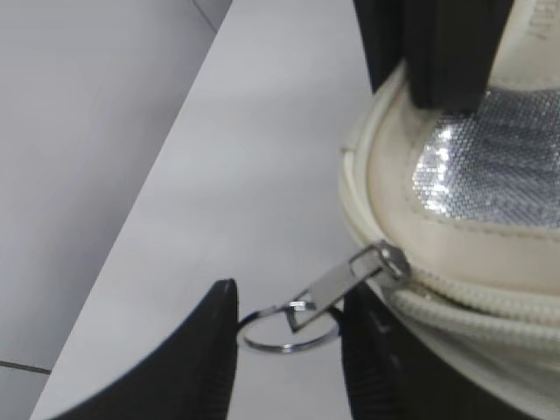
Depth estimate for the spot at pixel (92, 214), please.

387 mm

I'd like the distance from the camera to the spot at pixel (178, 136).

393 mm

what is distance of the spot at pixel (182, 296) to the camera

300 mm

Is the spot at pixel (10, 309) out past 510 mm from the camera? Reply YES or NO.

NO

